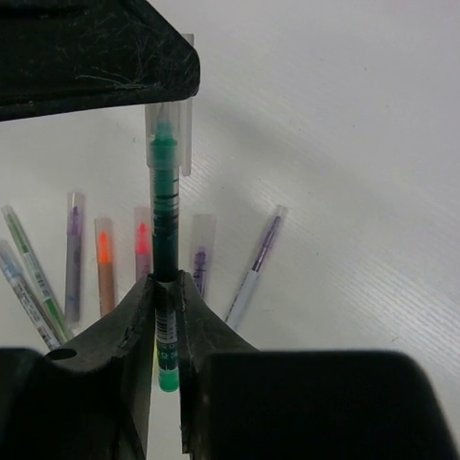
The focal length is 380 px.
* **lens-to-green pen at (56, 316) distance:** 32.6 centimetres
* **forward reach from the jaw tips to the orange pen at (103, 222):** 13.5 centimetres
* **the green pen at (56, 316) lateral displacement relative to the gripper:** left: 10.1 centimetres
